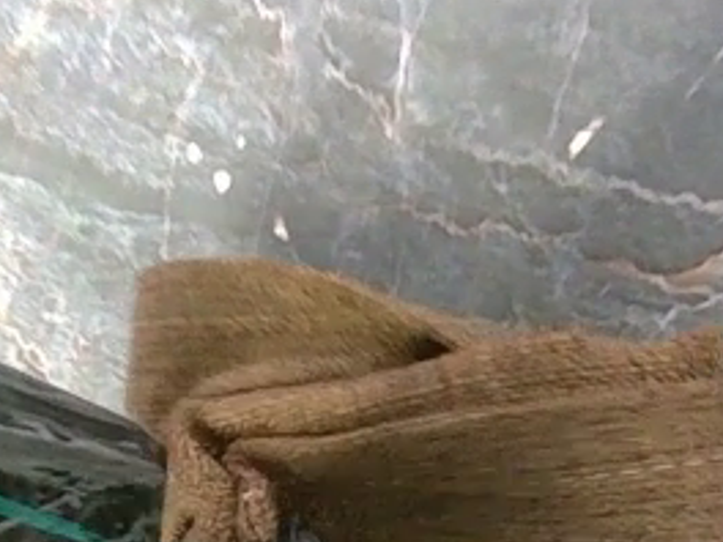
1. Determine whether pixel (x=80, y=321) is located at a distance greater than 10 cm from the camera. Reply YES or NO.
YES
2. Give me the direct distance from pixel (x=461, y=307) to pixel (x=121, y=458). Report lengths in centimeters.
Best guess: 5.4 cm.
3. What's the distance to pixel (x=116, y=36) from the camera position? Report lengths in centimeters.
It's roughly 19.7 cm from the lens.
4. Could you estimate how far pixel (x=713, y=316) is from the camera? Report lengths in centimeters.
The depth is 14.6 cm.
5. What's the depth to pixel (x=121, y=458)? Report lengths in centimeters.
That's 12.8 cm.
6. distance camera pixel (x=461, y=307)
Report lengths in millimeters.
161 mm, roughly.
